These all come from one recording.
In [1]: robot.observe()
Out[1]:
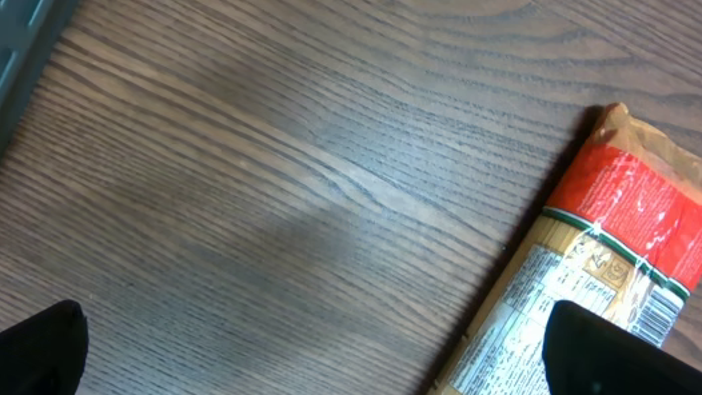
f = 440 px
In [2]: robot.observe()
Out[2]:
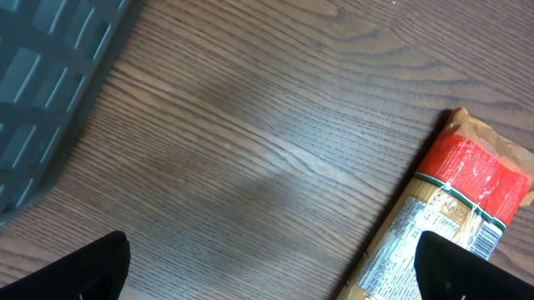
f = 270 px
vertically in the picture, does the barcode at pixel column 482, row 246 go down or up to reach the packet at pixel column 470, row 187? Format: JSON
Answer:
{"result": "up"}
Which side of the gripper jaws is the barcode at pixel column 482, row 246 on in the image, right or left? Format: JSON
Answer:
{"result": "right"}
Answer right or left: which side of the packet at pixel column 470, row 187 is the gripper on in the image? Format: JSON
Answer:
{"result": "left"}
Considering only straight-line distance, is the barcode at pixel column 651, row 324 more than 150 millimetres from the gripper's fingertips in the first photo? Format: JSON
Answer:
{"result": true}
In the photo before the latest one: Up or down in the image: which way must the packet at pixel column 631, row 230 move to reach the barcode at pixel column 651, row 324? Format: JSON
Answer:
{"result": "down"}
